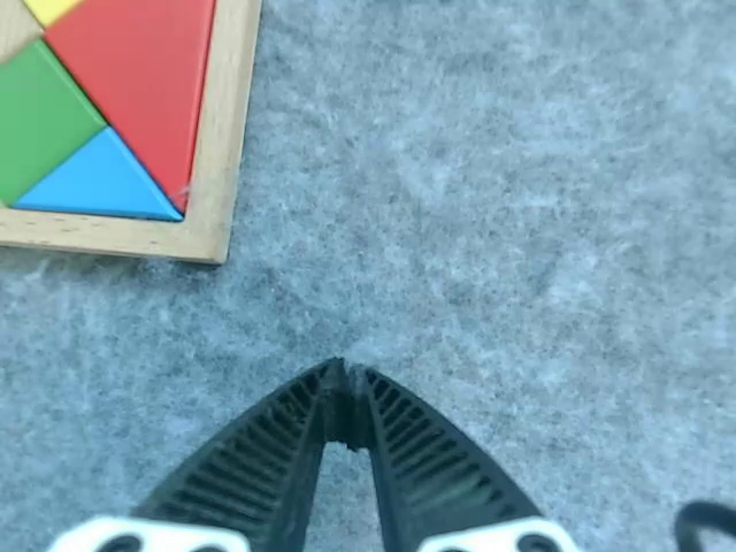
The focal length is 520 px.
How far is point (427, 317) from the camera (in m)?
0.135
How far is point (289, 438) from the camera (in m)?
0.098
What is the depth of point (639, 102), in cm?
13.8
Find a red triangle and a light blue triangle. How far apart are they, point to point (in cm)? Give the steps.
Red triangle: at (138, 82), depth ≈ 14.1 cm
Light blue triangle: at (104, 178), depth ≈ 13.7 cm
Offset in the image plane ≈ 2.8 cm
Depth offset = 14.1 - 13.7 = 0.4 cm
Straight-line distance = √(offset in the image plane² + depth offset²) = √(2.8² + 0.4²) = 2.8 cm
